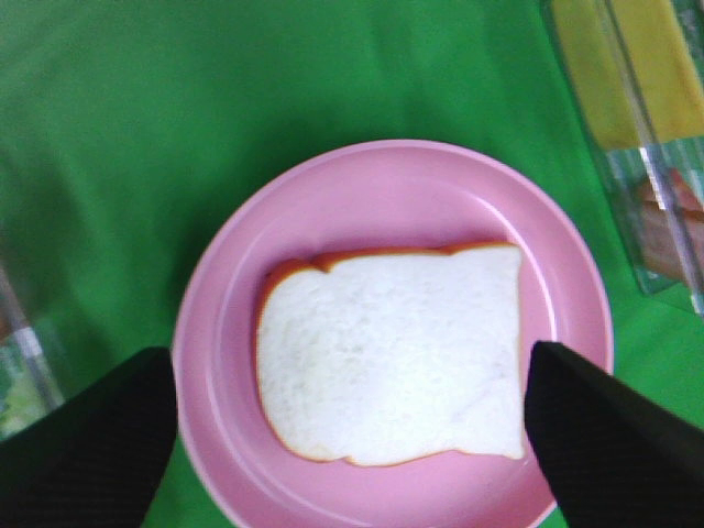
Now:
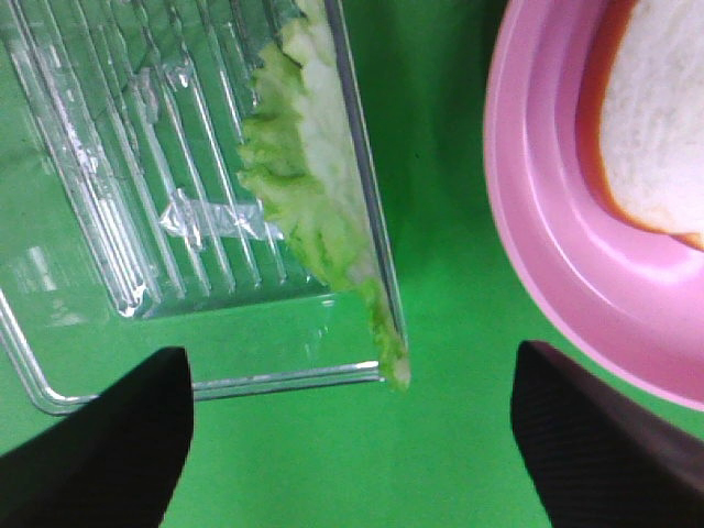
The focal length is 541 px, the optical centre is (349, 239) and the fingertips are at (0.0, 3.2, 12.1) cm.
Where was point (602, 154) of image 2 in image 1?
[270, 420]
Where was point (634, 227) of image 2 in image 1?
[309, 462]
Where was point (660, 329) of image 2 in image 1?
out of view
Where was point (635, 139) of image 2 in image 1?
[287, 405]
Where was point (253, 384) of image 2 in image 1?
out of view
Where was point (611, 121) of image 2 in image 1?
[268, 398]
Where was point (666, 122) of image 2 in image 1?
[301, 391]
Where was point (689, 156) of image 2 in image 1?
[322, 409]
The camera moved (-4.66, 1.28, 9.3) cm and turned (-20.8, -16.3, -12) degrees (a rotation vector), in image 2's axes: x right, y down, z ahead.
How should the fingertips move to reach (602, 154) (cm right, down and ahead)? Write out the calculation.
Match in image 1: (270, 420)
Lens distortion: small
Without the rotation = (270, 420) rotated by (20.8, 16.3, 12) degrees = (412, 214)
Disparity in x = 412 - 602 = -190 px
Pixels from centre = 412 - 349 = 63 px
Depth = (focal length * move right - pixels from centre * move ahead) / disparity = (541 * (-4.66) - 63 * 9.3) / (-190) = (-2521.06 - 585.9) / (-190) = -3106.96 / (-190) = 16.4 cm
Right of the camera = (x - centre x) * depth / focal length = (602 - 349) * 16.4 / 541 = 7.7 cm
Down from the camera = (y - centre y) * depth / focal length = (154 - 239) * 16.4 / 541 = -2.6 cm
Offset = (right, down, depth) - fingertips = (7.7, -2.6, 16.4) - (0.0, 3.2, 12.1) = (7.7, -5.8, 4.3) cm
Would closing now pinch that exact spot? no
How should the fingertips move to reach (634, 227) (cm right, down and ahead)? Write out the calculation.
Match in image 1: (309, 462)
Lens distortion: small
Without the rotation = (309, 462) rotated by (20.8, 16.3, 12) degrees = (439, 259)
Disparity in x = 439 - 634 = -195 px
Pixels from centre = 439 - 349 = 90 px
Depth = (focal length * move right - pixels from centre * move ahead) / disparity = (541 * (-4.66) - 90 * 9.3) / (-195) = (-2521.06 - 837) / (-195) = -3358.06 / (-195) = 17.2 cm
Right of the camera ~ 8.9 cm
Down from the camera ~ -0.4 cm
Offset = (right, down, depth) - fingertips = (8.9, -0.4, 17.2) - (0.0, 3.2, 12.1) = (8.9, -3.6, 5.1) cm
Would closing now pinch that exact spot? no
